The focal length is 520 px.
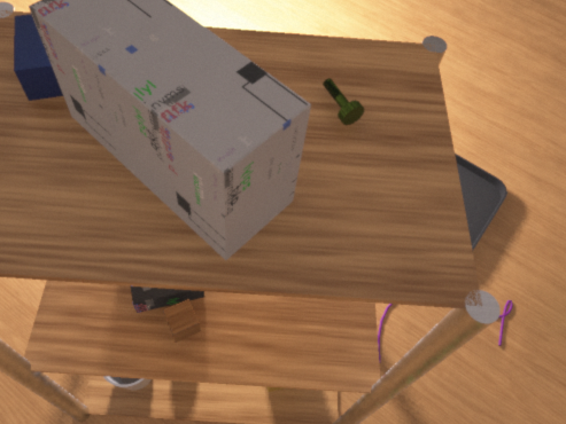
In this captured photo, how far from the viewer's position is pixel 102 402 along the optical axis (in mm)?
755

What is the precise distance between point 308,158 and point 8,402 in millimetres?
642

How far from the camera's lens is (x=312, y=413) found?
0.77 meters

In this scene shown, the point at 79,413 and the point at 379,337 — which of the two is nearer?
the point at 79,413

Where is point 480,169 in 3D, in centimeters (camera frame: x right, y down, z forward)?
(37.9, -8.4, 100.7)

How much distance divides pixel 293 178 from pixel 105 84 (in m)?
0.12

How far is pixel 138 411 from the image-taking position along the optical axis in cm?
75.4

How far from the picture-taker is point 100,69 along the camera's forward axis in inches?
10.61

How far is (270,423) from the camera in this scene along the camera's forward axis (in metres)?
0.76

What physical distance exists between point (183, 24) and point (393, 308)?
0.68 meters

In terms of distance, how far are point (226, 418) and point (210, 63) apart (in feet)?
2.02

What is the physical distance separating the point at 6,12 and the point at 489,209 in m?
0.85

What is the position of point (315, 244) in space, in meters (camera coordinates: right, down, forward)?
(0.021, 0.021, 0.336)

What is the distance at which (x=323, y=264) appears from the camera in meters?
0.33

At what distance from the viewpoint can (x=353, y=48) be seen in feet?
1.42

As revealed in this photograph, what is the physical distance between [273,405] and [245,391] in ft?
0.15

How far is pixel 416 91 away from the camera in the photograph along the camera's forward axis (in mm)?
413

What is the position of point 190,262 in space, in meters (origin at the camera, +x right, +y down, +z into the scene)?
(-0.058, 0.031, 0.323)

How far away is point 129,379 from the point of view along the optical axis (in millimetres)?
770
